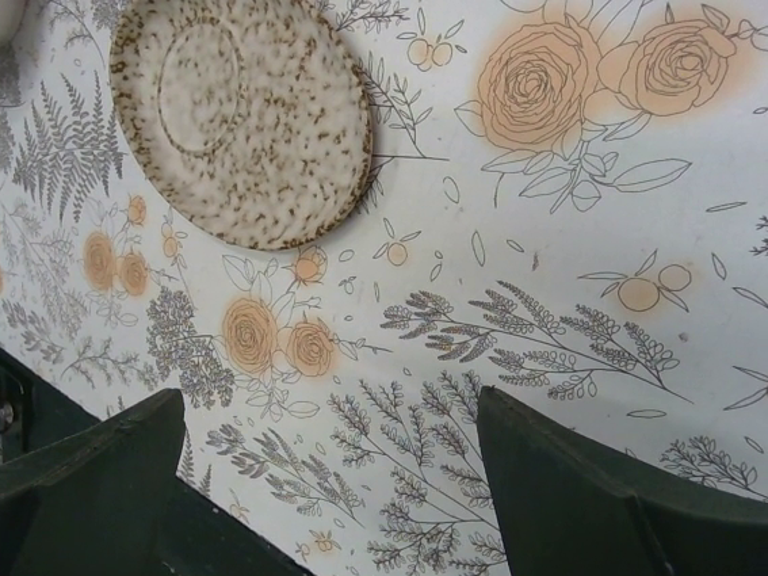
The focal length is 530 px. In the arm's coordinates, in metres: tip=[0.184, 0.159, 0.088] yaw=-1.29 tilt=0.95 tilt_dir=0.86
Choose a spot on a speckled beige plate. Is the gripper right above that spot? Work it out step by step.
Speckled beige plate: at (240, 94)
Where the gripper would land: (451, 361)
Error right in the picture ≈ -0.105 m
Error up in the picture ≈ 0.118 m
Picture right, in the arm's axes = (cos(yaw), sin(yaw)) = (cos(-1.29), sin(-1.29)) = (0.277, -0.961)
Picture up, in the arm's axes = (-sin(yaw), cos(yaw)) = (0.961, 0.277)
Move = error right · picture right + error up · picture up = -0.105 · (0.277, -0.961) + 0.118 · (0.961, 0.277) = (0.084, 0.134) m
Goal = tip + move = (0.184, 0.159) + (0.084, 0.134) = (0.268, 0.293) m
Distance to move = √(0.084² + 0.134²) = 0.158 m
Lined up (within 0.02 m)? 0.158 ≥ 0.02, so no
